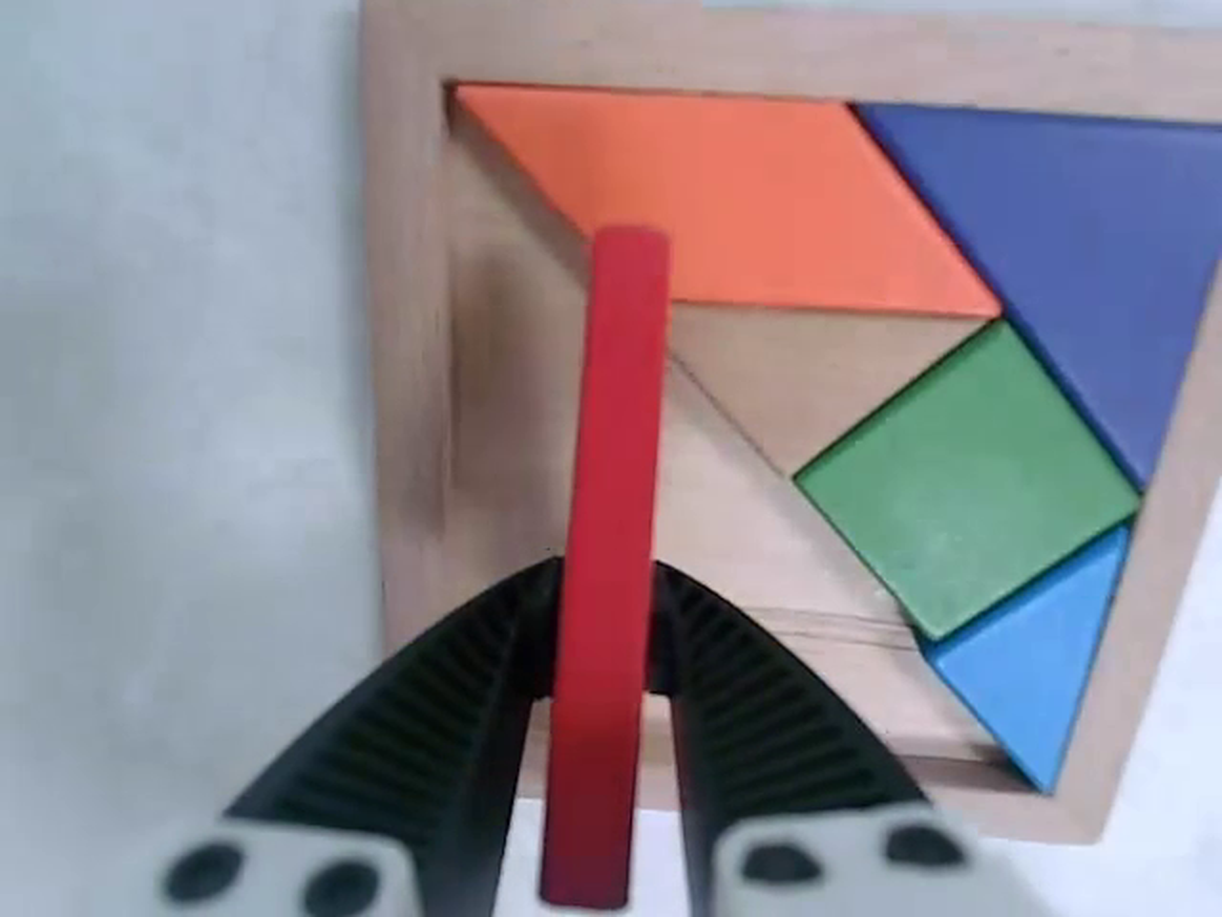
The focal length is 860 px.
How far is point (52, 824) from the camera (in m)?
0.163
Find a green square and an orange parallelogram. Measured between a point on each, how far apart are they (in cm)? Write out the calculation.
Green square: pixel (970, 478), depth ~ 12.1 cm
Orange parallelogram: pixel (745, 182), depth ~ 10.9 cm
Difference in the image plane ~ 5.0 cm
Depth difference = 12.1 - 10.9 = 1.2 cm
Straight-line distance = sqrt(difference in the image plane**2 + depth difference**2) = sqrt(5.0**2 + 1.2**2) = 5.1 cm
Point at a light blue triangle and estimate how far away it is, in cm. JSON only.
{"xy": [1032, 652], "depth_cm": 13.0}
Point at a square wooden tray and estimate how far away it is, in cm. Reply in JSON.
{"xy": [405, 344], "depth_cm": 12.5}
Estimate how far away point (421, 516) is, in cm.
13.4
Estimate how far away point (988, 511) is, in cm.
12.2
